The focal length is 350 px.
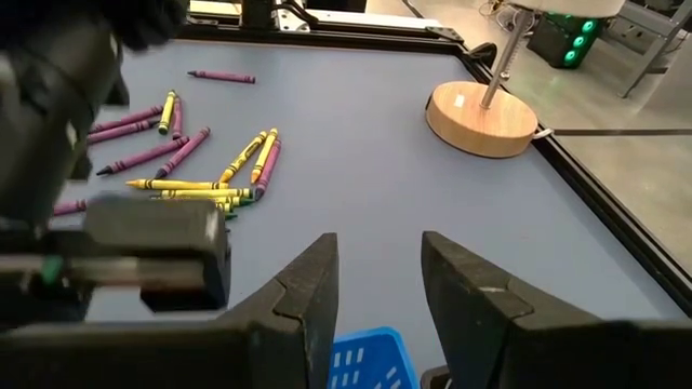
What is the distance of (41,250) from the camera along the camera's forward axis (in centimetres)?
9.8

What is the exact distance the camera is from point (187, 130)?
1.304 feet

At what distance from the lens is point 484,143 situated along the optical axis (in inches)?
16.48

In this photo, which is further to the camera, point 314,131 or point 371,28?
point 371,28

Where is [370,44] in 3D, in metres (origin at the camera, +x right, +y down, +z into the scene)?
(0.047, -0.267, 0.631)

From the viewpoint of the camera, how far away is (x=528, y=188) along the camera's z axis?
1.313 feet

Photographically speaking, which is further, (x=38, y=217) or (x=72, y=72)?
(x=72, y=72)

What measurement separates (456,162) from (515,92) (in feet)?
7.991

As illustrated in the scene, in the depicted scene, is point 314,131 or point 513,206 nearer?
point 513,206

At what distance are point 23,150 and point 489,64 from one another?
26.20 inches

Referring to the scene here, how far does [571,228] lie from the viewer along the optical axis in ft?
1.189

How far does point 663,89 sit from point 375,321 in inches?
139.32

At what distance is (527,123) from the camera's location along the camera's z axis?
17.35 inches

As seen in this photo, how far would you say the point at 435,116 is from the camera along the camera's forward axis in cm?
45.1

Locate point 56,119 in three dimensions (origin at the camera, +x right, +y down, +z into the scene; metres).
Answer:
(-0.104, -0.027, 0.126)

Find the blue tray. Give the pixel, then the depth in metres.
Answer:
[372, 362], 0.210 metres

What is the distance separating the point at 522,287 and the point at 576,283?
1.004 feet

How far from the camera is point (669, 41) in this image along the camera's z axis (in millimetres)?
2640
